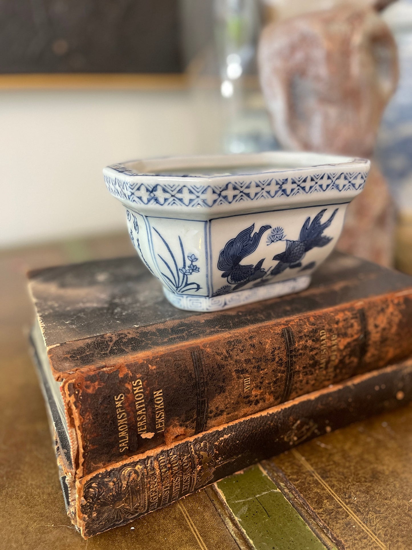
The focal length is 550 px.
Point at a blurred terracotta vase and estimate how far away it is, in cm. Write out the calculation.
Pixel: (335, 103)
Endpoints: (313, 12), (377, 261)
Span in pixels = √((377 - 313)² + (261 - 12)²) = 257 px
Real span ≈ 27.0 cm
Distance from the camera = focal length × real span / span in pixels = 550 × 27.0 / 257 = 57.8 cm
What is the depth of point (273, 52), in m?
0.577
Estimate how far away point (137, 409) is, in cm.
31.8
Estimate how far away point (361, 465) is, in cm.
36.4
